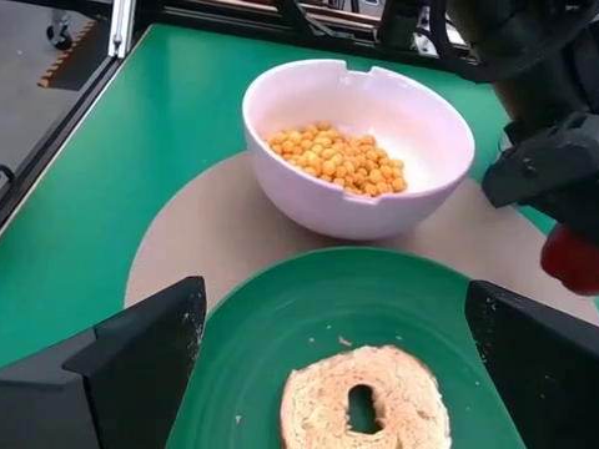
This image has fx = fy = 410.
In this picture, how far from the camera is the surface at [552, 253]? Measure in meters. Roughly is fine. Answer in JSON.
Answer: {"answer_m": 0.27}
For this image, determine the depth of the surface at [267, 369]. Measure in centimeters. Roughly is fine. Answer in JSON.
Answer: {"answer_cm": 25}
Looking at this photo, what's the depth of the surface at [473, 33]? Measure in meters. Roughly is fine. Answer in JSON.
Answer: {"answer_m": 0.24}
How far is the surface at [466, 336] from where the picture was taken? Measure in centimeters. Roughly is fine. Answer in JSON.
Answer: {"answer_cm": 28}
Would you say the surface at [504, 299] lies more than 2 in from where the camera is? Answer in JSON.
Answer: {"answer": true}
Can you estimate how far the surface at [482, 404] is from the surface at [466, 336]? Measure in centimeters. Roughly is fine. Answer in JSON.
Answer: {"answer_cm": 5}
